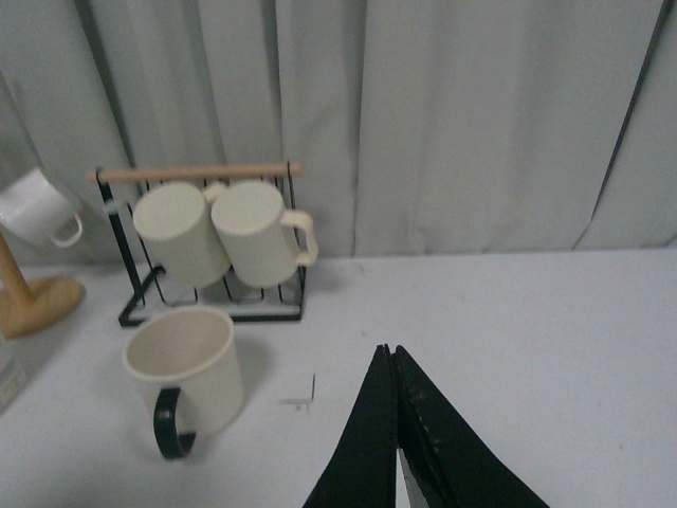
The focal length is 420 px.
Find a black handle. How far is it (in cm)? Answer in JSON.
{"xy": [175, 445], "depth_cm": 31.9}
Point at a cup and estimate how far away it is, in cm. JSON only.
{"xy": [180, 357], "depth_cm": 42.2}
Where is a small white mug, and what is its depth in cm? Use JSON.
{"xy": [36, 211], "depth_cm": 48.1}
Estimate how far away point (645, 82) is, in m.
0.485
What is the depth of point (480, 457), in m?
0.065
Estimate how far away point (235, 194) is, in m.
0.442
